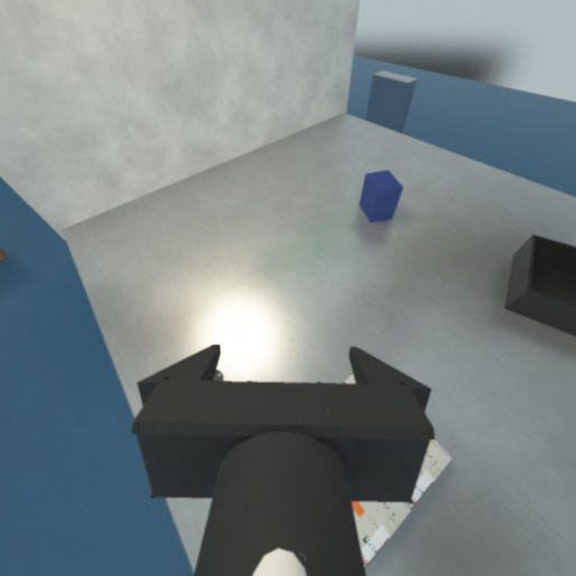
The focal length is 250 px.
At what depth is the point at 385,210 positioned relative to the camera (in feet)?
1.572

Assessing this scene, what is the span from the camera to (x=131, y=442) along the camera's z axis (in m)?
1.050

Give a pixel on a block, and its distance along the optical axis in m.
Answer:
[380,195], 0.449 m

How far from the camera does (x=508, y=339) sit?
349 millimetres

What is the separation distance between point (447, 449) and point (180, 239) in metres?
0.514

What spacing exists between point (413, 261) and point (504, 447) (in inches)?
10.49

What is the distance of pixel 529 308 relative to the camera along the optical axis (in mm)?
354

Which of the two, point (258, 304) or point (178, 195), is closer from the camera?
point (258, 304)

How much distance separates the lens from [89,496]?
957 millimetres

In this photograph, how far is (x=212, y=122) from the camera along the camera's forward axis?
1.903ft

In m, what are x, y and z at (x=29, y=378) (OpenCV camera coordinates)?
(-1.233, 0.425, 1.219)

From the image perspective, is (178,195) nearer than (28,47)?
No

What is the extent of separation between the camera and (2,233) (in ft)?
6.105

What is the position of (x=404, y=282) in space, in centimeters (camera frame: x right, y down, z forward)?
(18.7, -1.1, 41.0)

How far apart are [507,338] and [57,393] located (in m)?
1.637

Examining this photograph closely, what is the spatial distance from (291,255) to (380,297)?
0.545 feet

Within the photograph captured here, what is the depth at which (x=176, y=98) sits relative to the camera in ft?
1.667

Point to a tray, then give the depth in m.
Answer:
(557, 280), 0.397 m

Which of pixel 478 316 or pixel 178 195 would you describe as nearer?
pixel 478 316
